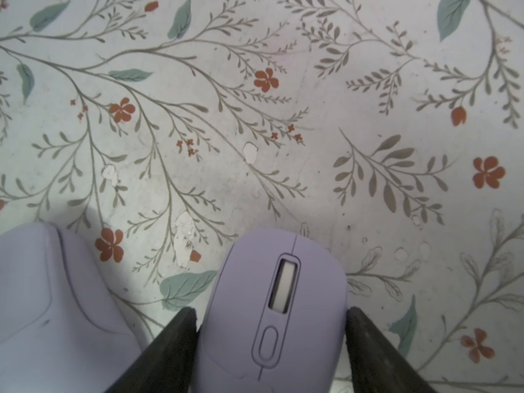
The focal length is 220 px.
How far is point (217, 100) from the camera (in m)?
0.14
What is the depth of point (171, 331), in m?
0.07
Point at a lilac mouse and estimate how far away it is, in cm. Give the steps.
Location: (251, 293)
Edge pixels: (206, 310), (344, 328)
Apparent span = √((344 − 206)² + (328 − 310)²) = 139 px
Actual span ≈ 5.1 cm
Depth = focal length × actual span / apparent span = 220 × 5.1 / 139 = 8.1 cm
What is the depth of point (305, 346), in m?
0.08
